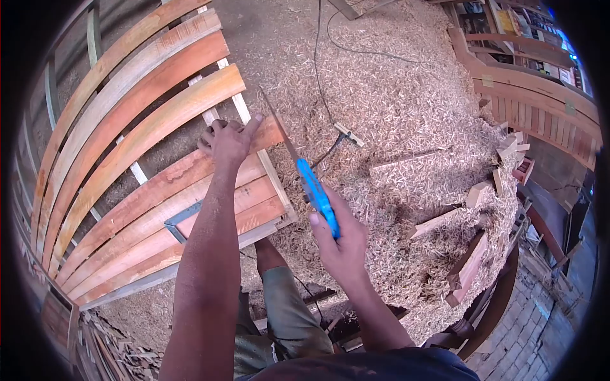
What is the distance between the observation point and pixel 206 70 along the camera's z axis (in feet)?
1.10

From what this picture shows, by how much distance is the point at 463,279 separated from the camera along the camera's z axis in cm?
37.4

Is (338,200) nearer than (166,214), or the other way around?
(338,200)

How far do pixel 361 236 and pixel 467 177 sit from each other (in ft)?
2.35

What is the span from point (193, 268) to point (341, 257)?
20.0 cm

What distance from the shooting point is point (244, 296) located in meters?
0.64

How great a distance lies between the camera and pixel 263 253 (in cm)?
72.5

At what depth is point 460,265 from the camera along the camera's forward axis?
1.346 ft

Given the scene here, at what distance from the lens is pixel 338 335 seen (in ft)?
2.50

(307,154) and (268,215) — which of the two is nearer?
(268,215)

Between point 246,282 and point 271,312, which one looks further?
point 246,282

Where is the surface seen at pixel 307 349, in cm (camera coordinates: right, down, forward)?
(-1.0, 40.8, 39.8)

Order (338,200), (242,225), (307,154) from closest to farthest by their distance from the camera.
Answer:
(338,200), (242,225), (307,154)

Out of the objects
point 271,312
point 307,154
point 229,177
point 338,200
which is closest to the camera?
point 338,200

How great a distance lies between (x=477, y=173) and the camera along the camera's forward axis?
0.63 meters

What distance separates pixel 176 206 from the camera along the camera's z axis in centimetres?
47.0

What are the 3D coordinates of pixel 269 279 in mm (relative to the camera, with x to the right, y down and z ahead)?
(-137, 277, 587)

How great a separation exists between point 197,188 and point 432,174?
784 mm

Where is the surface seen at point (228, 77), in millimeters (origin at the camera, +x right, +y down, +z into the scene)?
(-178, -255, 340)

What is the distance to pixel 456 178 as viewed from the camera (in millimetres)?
626

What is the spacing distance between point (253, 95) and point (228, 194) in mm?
591

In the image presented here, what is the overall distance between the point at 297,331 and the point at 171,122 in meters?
0.62

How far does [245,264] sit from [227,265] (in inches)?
38.09
